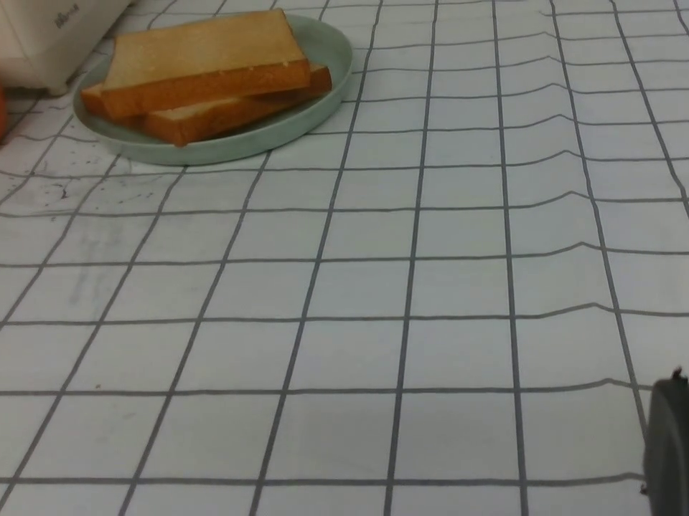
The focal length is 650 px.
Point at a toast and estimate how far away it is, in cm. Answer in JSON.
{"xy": [221, 58], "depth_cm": 39.9}
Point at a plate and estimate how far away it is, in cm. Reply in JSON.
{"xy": [324, 41], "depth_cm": 47.7}
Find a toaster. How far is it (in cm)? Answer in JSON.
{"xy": [33, 38], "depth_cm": 42.1}
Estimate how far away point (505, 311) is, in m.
0.292
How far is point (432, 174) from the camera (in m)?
0.371
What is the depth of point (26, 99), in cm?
46.6
